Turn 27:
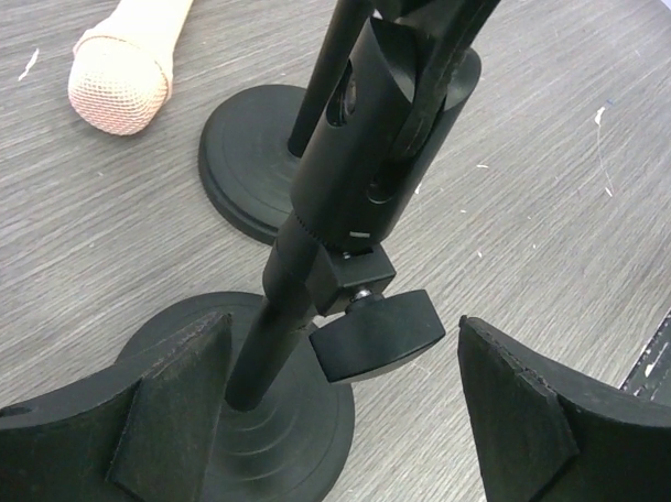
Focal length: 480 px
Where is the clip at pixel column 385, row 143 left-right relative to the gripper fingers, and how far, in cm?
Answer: 1.0 cm to the right
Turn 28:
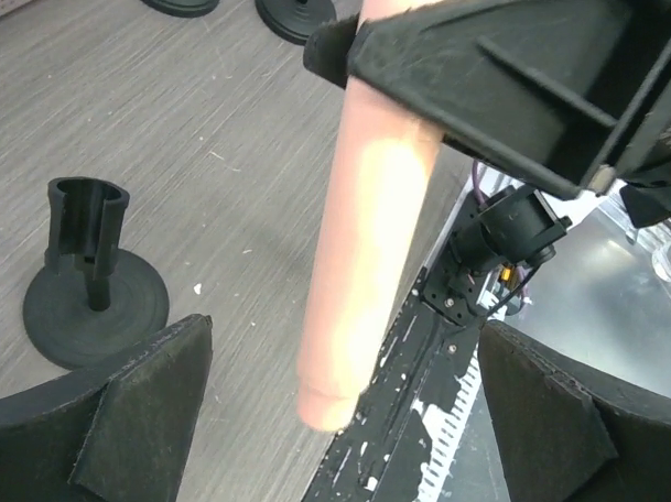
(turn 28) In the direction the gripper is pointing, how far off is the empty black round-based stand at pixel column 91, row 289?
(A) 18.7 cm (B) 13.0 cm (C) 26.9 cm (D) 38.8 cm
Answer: (B)
